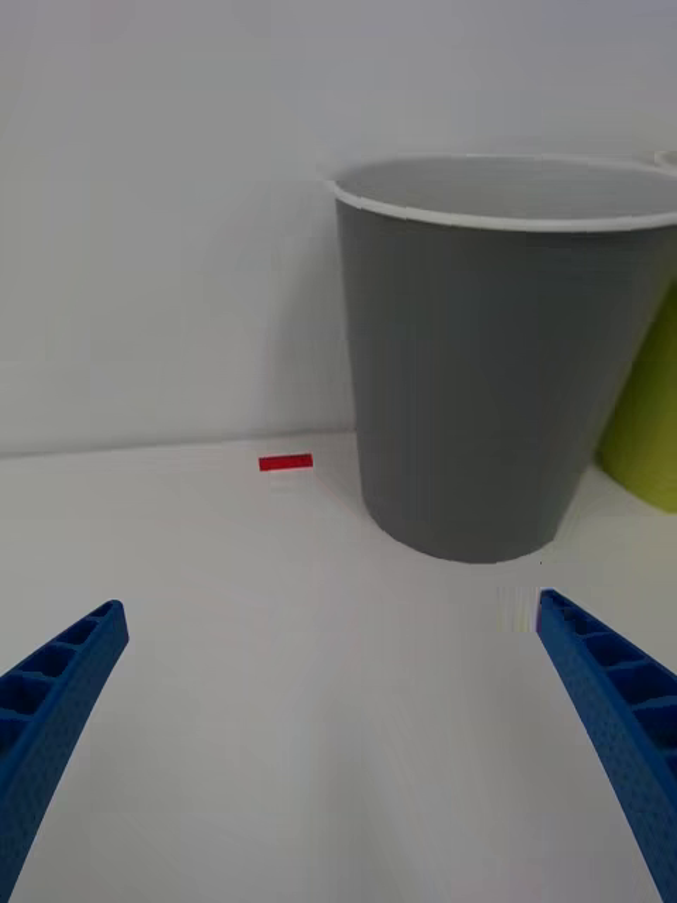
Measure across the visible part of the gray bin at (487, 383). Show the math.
Real size ≈ 28.3 cm
Edge pixels: (504, 158), (504, 560)
Apparent size = 560 - 158 = 402 px
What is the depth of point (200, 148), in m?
0.379
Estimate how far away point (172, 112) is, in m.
0.366
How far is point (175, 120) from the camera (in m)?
0.369
